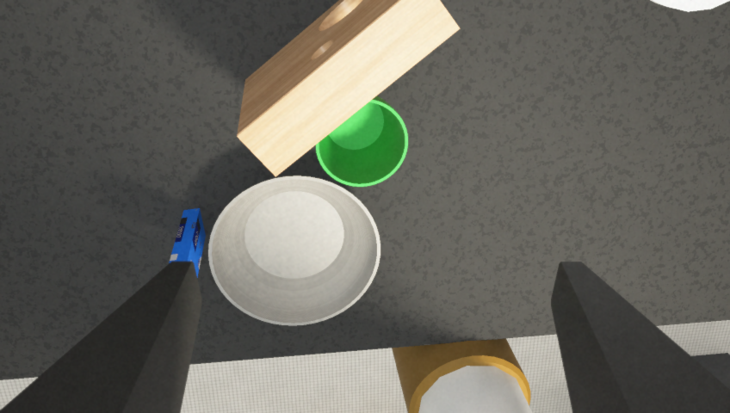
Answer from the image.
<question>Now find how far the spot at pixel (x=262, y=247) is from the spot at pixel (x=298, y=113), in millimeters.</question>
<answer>147 millimeters</answer>
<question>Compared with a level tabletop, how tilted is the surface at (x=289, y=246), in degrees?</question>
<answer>0 deg</answer>
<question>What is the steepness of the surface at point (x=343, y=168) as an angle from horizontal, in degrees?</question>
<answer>82 deg</answer>
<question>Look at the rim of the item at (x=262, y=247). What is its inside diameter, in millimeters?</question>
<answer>98 millimeters</answer>
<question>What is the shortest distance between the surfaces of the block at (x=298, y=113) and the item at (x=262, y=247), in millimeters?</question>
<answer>28 millimeters</answer>
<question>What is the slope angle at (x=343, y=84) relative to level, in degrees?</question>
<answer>0 deg</answer>
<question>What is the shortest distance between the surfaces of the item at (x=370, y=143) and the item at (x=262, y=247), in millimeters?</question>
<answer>8 millimeters</answer>
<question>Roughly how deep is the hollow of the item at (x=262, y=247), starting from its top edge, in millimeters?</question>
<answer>24 millimeters</answer>
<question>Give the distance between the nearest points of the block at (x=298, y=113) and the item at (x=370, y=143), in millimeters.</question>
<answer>7 millimeters</answer>
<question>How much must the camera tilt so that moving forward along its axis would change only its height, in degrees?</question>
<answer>26 deg</answer>
